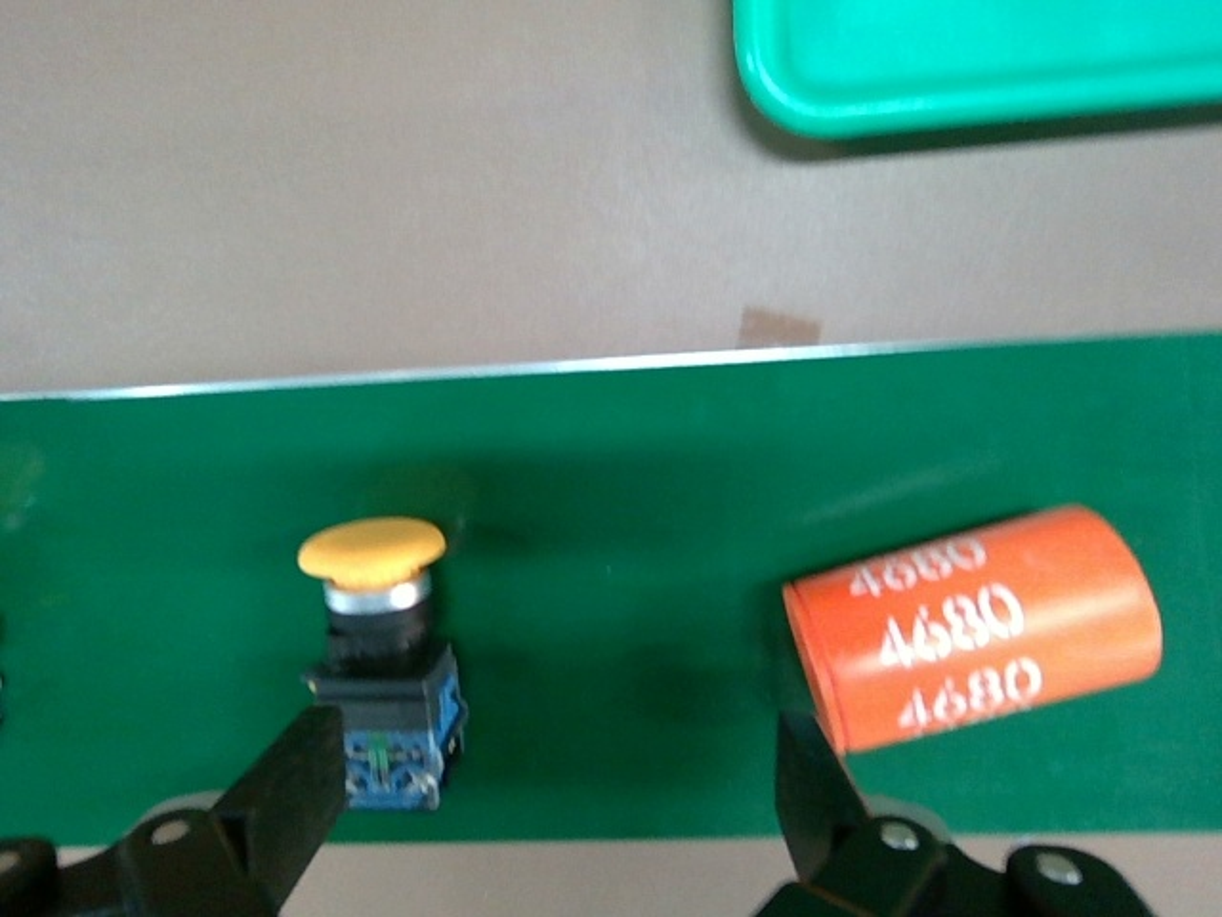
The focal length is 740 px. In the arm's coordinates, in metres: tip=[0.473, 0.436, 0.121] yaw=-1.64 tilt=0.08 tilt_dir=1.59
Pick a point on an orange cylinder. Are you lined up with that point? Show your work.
Orange cylinder: pixel (1024, 612)
Going straight down, the gripper lands at: (592, 639)
Gap right in the picture ≈ 0.111 m
Gap up in the picture ≈ 0.019 m
Picture right, in the arm's axes = (cos(yaw), sin(yaw)) = (cos(-1.64), sin(-1.64)) = (-0.069, -0.998)
Picture up, in the arm's axes = (-sin(yaw), cos(yaw)) = (0.998, -0.069)
Move = gap right * picture right + gap up * picture up = 0.111 * (-0.069, -0.998) + 0.019 * (0.998, -0.069) = (0.011, -0.112) m
Goal = tip + move = (0.473, 0.436) + (0.011, -0.112) = (0.484, 0.324) m
Length of the move = sqrt(0.011^2 + (-0.112)^2) = 0.113 m
Lined up (within 0.02 m)? 0.113 >= 0.02, so no
